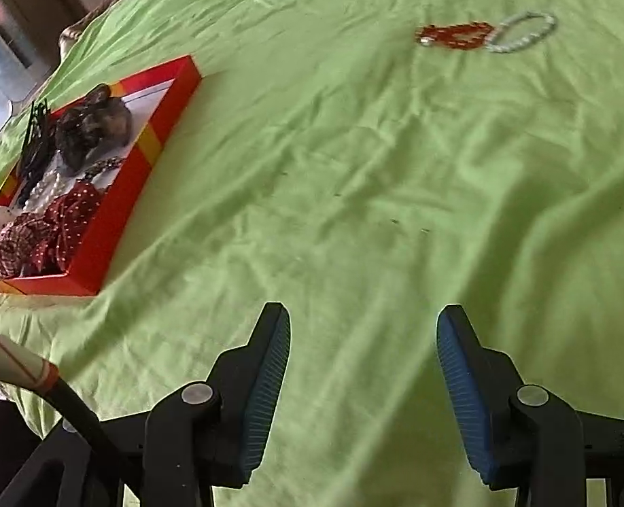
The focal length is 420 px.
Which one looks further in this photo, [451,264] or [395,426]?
[451,264]

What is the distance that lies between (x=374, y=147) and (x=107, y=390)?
22.5 cm

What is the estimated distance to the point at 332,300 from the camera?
197 millimetres

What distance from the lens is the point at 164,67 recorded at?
40.3 cm

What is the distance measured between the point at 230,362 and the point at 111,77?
56.6cm

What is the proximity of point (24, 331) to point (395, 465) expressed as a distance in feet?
0.936

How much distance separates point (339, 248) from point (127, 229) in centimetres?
18.2

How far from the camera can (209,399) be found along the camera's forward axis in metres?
0.081

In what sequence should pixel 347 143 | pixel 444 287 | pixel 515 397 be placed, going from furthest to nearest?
pixel 347 143, pixel 444 287, pixel 515 397

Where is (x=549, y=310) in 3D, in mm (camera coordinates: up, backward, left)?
(-25, -147, -94)

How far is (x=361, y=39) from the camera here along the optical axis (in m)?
0.318

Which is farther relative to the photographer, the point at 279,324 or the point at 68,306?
the point at 68,306

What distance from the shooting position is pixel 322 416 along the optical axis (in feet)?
0.555

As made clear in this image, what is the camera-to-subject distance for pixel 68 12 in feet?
3.404

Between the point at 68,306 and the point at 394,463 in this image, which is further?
the point at 68,306

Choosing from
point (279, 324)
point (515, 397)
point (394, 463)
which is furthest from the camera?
point (394, 463)

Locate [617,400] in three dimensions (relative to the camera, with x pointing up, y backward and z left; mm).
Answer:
(-59, -117, -109)

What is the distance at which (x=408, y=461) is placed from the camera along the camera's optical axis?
0.143 meters

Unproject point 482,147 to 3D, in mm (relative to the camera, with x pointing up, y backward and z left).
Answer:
(58, -213, -95)

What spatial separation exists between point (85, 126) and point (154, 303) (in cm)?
21.3

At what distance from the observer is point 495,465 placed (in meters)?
0.065

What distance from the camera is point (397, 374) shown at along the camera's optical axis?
0.537 ft

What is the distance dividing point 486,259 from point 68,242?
26.8 centimetres
